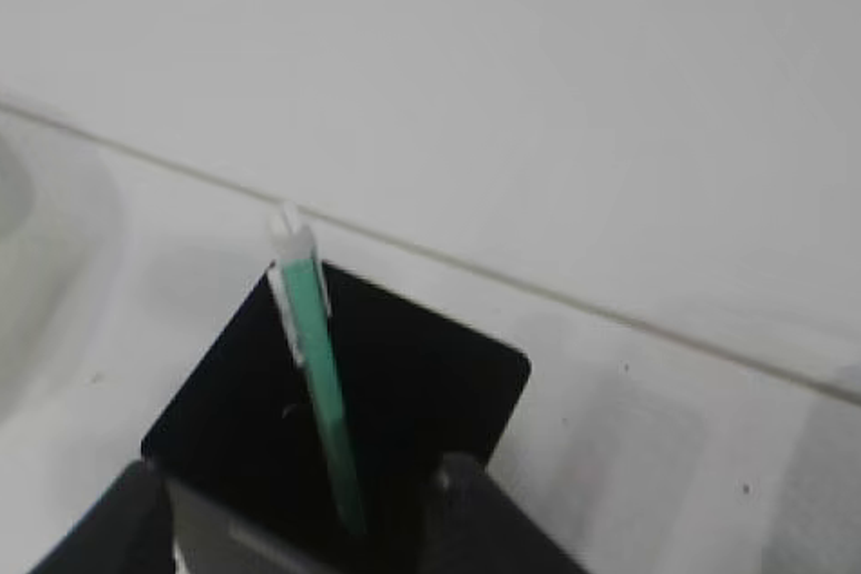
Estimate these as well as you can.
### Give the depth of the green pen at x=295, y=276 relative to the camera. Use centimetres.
23 centimetres.

